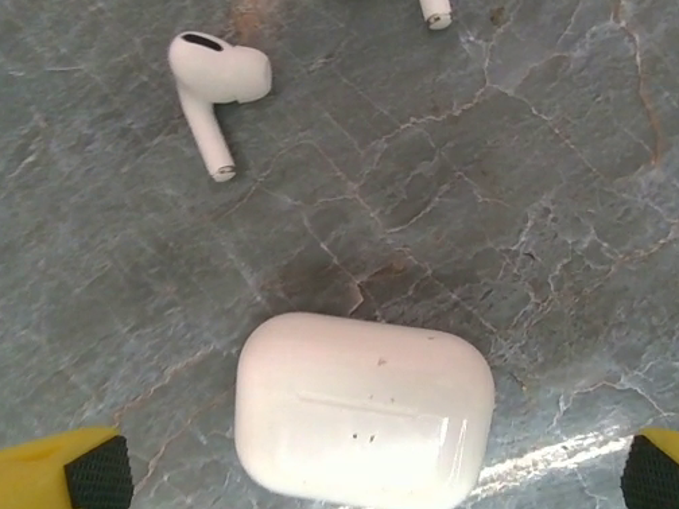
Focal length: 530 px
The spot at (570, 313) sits 12.5 cm from the camera.
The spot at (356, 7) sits 12.3 cm from the camera.
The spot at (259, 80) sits 12.1 cm from the camera.
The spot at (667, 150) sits 11.6 cm from the camera.
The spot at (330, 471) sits 12.0 cm from the camera.
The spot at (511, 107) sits 12.1 cm from the camera.
